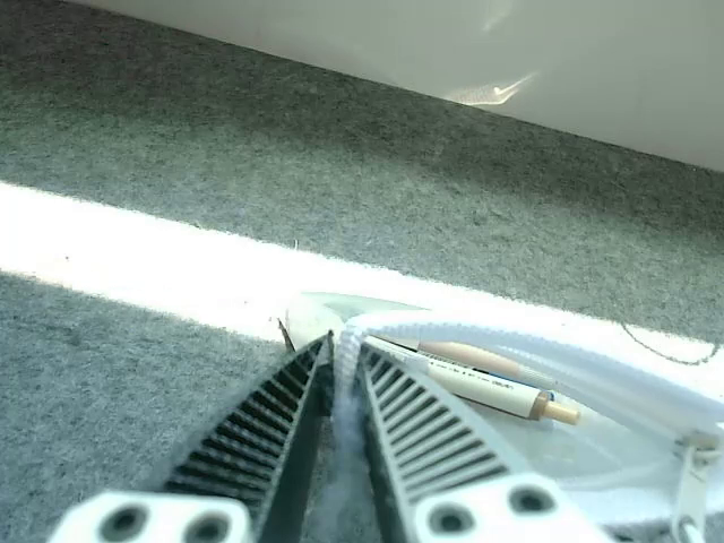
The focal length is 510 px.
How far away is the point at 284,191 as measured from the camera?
394 mm

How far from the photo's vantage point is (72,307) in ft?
0.967

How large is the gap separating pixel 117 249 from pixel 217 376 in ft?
0.357

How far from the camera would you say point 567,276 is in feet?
1.361

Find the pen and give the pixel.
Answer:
(485, 384)

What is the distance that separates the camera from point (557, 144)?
1.733 feet

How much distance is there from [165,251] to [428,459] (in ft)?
0.931

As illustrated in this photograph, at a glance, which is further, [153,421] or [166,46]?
[166,46]

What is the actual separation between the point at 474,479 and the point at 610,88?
443 millimetres

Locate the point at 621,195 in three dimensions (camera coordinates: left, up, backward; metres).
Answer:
(-0.254, 0.072, -0.503)

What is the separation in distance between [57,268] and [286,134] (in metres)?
0.210

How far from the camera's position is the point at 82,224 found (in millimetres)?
330

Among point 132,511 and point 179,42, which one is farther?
point 179,42

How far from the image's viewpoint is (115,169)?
0.366 metres

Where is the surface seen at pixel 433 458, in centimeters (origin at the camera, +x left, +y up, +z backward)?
(-1.3, -3.4, -9.1)

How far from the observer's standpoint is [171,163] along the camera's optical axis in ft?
1.256

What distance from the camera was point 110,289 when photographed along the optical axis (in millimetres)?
308

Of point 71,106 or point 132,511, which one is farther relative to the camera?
point 71,106
